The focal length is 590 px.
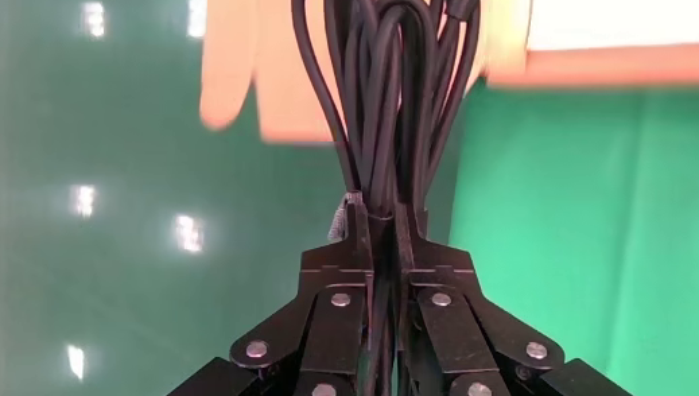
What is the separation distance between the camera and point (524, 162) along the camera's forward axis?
1.164 feet

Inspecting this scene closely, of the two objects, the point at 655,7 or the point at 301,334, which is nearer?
the point at 301,334

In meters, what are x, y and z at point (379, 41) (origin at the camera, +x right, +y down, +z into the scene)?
(0.007, -0.039, 0.146)

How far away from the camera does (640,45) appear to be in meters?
0.310

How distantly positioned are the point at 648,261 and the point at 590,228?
3.5cm

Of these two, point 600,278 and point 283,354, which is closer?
point 283,354

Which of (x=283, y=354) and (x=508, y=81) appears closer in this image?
(x=283, y=354)

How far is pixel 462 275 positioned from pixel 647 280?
0.233 metres

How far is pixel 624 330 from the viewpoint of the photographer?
32.5 centimetres

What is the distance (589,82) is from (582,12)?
4.0 centimetres

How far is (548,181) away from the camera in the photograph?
0.346 metres

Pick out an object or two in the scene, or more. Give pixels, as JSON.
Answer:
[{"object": "bundled data cable", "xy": [388, 59]}]

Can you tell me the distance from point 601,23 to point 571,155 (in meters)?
0.073

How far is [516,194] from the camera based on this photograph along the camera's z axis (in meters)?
0.359

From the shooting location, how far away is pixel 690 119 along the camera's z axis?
30.1 centimetres

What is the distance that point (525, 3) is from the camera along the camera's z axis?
341mm

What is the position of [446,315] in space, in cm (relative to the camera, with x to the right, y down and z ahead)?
(1.9, 2.4, 11.6)

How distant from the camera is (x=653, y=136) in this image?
0.311 meters
